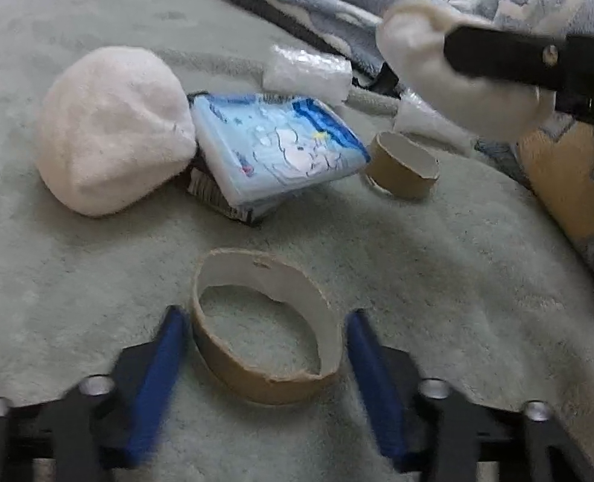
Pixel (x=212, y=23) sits three hundred thirty-one millimetres from the camera.
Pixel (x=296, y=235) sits one hundred sixty-five millimetres from the camera.
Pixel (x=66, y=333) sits one hundred six millimetres from the camera.
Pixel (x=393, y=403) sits seventy-nine millimetres from the camera.
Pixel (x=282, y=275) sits one hundred thirty-five millimetres from the camera.
